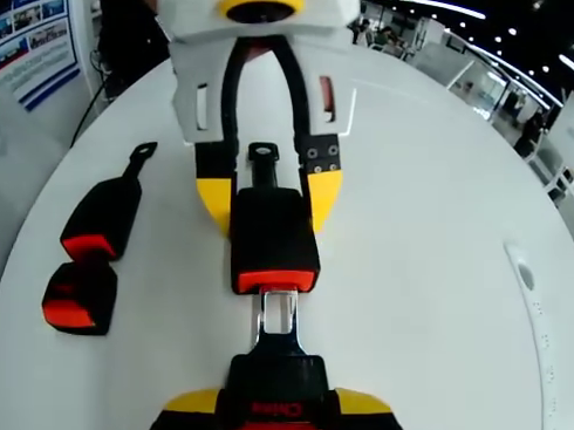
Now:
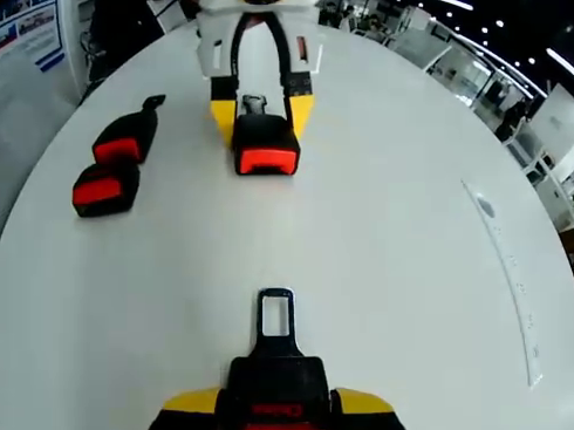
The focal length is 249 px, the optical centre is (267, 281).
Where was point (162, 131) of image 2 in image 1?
[147, 202]
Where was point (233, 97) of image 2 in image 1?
[229, 170]
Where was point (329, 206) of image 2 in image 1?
[353, 333]
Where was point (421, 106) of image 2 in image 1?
[454, 138]
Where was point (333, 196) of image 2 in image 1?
[359, 314]
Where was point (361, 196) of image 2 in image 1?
[394, 307]
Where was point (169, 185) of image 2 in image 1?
[151, 300]
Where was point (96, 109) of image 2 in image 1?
[84, 157]
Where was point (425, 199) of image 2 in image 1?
[467, 291]
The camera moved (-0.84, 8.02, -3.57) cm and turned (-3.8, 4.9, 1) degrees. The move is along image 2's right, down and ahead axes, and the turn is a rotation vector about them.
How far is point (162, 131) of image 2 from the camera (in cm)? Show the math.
In image 1: (147, 202)
Lens distortion: too large to triangulate
Depth by eye ≈ 20.5 cm
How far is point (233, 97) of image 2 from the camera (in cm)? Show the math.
In image 1: (229, 170)
Lens distortion: too large to triangulate
Depth by eye ≈ 16.0 cm
